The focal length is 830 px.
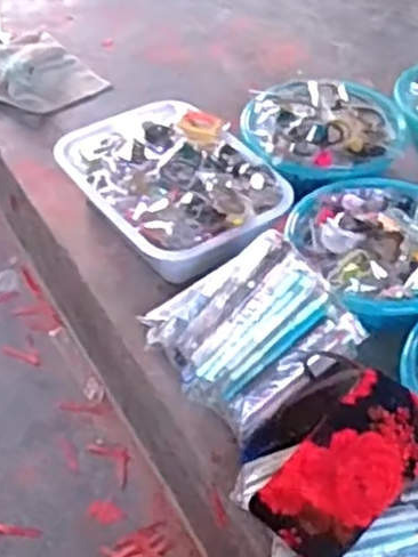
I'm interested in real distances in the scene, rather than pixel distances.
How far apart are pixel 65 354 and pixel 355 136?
502 mm

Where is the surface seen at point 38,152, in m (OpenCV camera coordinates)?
(-0.237, -0.177, 1.204)

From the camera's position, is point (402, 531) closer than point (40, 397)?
Yes

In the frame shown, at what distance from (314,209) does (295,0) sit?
0.71 metres

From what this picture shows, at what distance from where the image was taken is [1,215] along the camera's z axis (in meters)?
1.34

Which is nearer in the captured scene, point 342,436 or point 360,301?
point 342,436

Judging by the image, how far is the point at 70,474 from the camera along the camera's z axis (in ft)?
3.44

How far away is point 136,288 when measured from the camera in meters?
1.03

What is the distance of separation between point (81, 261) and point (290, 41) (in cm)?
64.0

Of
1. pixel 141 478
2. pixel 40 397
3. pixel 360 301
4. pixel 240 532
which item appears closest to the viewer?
pixel 240 532

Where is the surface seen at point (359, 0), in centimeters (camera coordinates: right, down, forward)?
(28.8, -53.3, 157.8)

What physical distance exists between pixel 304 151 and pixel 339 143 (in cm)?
4.8

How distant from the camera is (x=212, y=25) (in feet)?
4.96

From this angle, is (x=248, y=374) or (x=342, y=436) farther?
(x=248, y=374)

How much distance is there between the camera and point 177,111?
1.15 metres

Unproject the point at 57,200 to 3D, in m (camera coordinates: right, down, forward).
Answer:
(-0.201, -0.105, 1.153)

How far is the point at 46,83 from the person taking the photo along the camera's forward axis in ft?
4.34

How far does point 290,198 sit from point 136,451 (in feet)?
1.22

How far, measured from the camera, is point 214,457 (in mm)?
864

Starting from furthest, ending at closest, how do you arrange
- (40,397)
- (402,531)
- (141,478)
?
(40,397) > (141,478) > (402,531)

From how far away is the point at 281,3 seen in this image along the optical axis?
60.77 inches

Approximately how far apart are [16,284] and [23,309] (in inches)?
1.97

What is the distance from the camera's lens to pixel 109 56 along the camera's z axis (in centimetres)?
144.2
